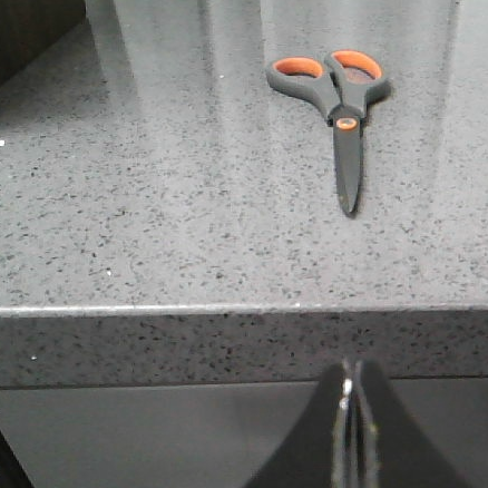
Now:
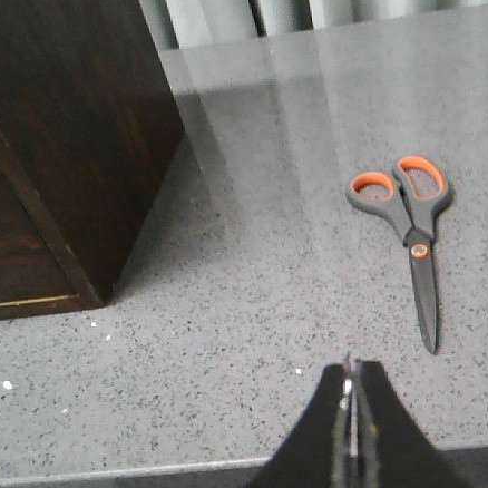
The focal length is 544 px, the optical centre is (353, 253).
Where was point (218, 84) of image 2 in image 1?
out of view
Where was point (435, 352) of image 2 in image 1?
[352, 217]
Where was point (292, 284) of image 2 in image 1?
[183, 146]
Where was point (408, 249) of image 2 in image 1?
[333, 125]
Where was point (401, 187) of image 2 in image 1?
[332, 73]
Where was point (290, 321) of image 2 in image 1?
[171, 177]
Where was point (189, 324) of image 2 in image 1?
[35, 170]
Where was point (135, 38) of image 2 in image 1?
out of view
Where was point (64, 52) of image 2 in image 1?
out of view
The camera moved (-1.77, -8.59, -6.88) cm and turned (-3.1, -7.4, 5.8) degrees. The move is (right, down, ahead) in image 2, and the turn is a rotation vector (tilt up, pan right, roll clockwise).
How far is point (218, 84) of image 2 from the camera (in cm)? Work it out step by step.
In image 1: out of view, so can't triangulate
Estimated depth: about 65.3 cm
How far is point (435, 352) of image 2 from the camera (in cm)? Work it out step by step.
In image 1: (352, 217)
Lens distortion: small
Without the rotation = (352, 217) rotated by (3.1, 7.4, -5.8) degrees = (418, 184)
Disparity in y = 184 - 352 = -168 px
Pixels from centre = 184 - 253 = -69 px
Depth = (focal length * move down - pixels from centre * move ahead) / disparity = (544 * (-8.59) - (-69) * (-6.88)) / (-168) = (-4672.96 - 474.72) / (-168) = -5147.68 / (-168) = 30.6 cm
